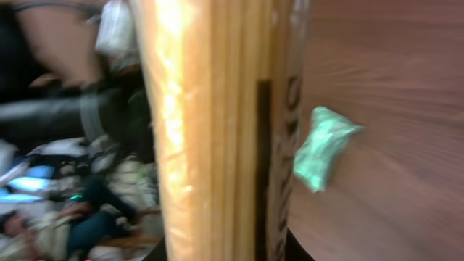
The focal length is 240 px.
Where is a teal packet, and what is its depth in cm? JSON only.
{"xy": [332, 127], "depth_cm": 39.3}
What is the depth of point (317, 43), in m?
0.501
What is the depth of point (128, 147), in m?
0.204
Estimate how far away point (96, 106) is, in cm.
20.4
